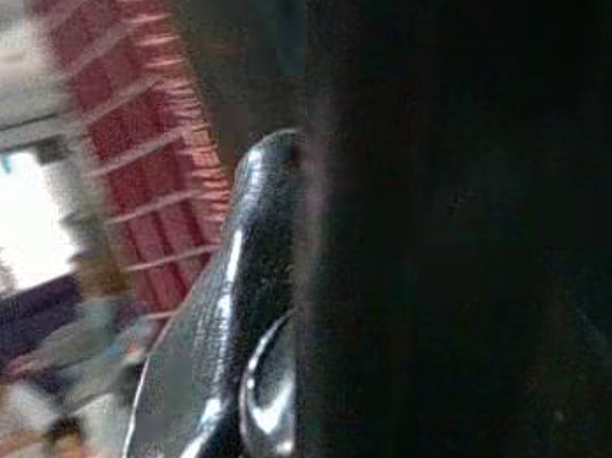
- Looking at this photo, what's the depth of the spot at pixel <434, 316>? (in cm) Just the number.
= 5.7
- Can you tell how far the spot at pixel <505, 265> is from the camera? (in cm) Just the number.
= 5.6
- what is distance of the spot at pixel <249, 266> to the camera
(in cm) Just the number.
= 7.3
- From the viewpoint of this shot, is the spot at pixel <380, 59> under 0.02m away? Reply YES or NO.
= NO
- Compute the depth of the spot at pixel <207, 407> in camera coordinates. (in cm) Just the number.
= 6.3
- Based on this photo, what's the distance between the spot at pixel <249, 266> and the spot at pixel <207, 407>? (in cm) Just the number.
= 1.5
